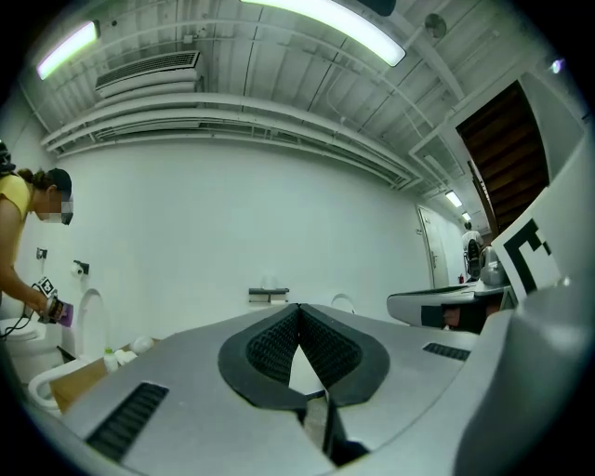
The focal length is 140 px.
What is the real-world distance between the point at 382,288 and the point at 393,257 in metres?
0.501

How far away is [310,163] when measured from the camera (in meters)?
1.636

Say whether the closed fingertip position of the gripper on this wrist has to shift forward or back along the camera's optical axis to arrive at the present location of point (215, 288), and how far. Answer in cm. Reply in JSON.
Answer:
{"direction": "forward", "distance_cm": 83.6}

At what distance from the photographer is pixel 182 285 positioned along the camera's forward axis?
861 millimetres

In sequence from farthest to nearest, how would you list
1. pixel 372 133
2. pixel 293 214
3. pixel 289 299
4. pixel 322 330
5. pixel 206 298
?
1. pixel 372 133
2. pixel 293 214
3. pixel 289 299
4. pixel 206 298
5. pixel 322 330

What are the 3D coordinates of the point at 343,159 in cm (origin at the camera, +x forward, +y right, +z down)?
(164.9, 59.4, -101.8)

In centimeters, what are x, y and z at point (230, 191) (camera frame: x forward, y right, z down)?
(119.7, -63.1, -43.1)

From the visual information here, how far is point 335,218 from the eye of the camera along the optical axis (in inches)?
59.89

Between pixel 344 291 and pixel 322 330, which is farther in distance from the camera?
pixel 344 291

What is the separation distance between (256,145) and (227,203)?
83.9 centimetres

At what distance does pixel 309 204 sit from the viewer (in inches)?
57.01

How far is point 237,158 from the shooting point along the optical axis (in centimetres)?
131.9

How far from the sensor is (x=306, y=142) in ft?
5.061

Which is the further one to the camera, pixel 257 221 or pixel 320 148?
pixel 320 148

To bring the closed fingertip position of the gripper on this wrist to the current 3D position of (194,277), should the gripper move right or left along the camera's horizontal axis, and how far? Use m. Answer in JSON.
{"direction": "left", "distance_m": 0.797}

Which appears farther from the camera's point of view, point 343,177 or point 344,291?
point 343,177

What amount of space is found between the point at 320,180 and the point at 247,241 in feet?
3.600

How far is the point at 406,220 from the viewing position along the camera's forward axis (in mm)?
2127

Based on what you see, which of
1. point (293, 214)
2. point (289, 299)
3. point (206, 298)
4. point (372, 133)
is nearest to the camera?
point (206, 298)

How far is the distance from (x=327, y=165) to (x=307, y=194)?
63.1 cm

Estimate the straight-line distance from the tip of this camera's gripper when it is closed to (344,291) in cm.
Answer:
137.5

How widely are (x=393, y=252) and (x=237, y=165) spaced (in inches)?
88.07

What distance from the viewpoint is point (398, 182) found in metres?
2.091

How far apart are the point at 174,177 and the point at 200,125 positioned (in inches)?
28.02

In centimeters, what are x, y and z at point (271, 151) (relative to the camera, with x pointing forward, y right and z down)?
(149.5, -30.8, -102.2)

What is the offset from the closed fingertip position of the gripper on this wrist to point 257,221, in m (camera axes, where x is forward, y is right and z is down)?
(1.097, -0.361, -0.191)

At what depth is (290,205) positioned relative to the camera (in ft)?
4.484
